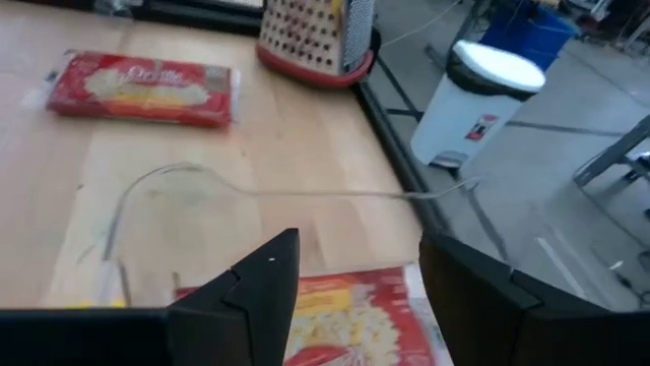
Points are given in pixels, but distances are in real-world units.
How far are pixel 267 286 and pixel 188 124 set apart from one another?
1.015 ft

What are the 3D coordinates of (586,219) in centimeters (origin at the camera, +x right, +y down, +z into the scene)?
(154.7, 19.8, 193.7)

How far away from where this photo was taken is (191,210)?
271 millimetres

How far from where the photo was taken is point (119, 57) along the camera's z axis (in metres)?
0.351

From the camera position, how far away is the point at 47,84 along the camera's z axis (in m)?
0.322

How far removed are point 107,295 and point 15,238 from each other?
0.076m

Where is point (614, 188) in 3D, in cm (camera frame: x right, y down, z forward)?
(200.4, 1.9, 226.3)

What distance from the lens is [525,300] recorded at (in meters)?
0.061

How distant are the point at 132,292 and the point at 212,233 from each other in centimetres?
6.8

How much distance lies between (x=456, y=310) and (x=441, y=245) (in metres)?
0.017

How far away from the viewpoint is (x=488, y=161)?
6.731 feet

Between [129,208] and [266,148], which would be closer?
[129,208]

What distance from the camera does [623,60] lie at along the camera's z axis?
4.766m

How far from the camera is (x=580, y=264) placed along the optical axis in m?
1.655

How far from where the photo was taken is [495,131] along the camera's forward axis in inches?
64.57

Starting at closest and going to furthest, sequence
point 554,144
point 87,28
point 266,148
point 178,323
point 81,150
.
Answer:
point 178,323 < point 81,150 < point 266,148 < point 87,28 < point 554,144

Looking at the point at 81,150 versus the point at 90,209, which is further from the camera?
the point at 81,150
